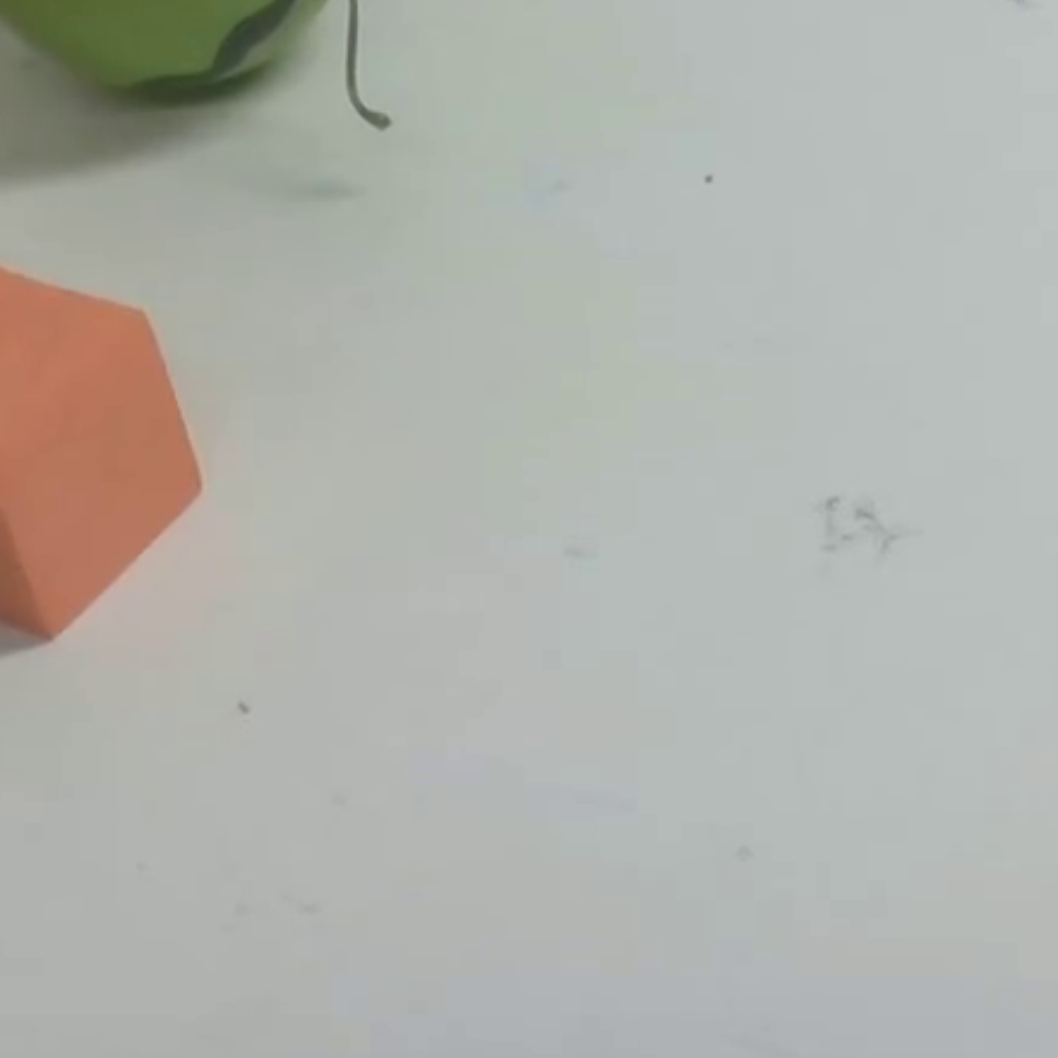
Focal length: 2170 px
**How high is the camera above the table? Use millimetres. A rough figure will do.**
212

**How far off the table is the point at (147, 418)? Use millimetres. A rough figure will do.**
19

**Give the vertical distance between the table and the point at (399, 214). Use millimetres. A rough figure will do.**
0

